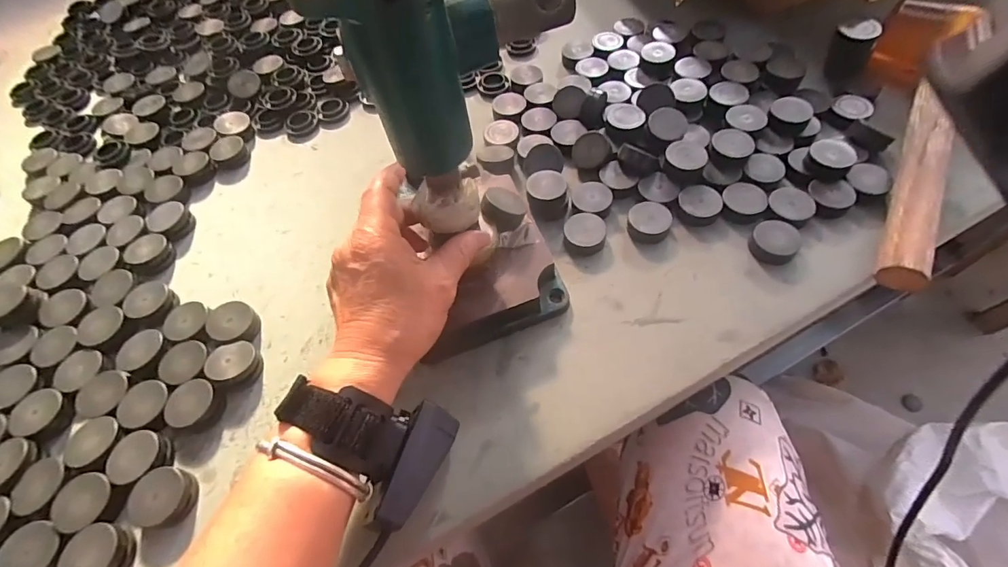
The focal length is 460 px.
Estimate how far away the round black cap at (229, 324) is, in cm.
34.3
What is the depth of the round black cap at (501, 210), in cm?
33.3
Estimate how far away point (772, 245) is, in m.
0.338
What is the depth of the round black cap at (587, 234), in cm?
36.2
